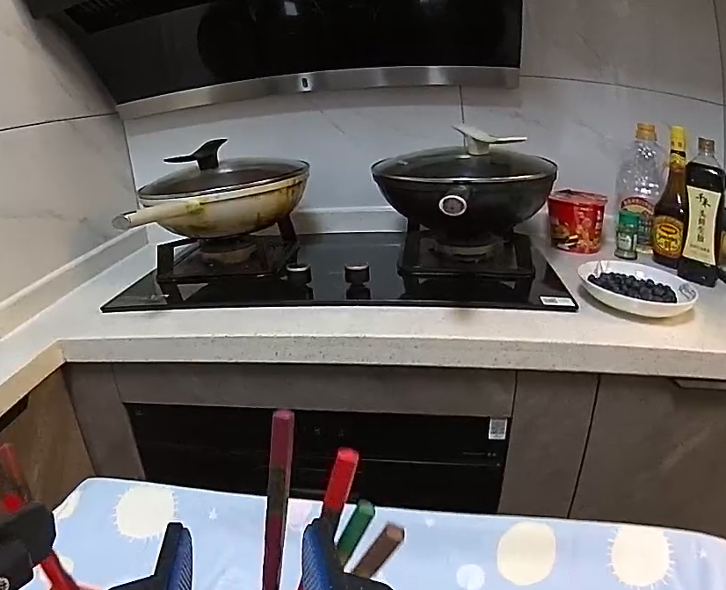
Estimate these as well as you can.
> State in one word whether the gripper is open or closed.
Open
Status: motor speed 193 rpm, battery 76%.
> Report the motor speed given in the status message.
The motor speed is 193 rpm.
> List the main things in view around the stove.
Two lidded pans, gas stove, range hood, red tub, bottles, plate of dark berries
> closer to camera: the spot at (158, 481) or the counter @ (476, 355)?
the counter @ (476, 355)
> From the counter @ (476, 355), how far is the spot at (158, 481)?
56.9 cm
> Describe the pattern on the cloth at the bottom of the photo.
The cloth is light blue with large cream-coloured and white spots, some with spiky edges.
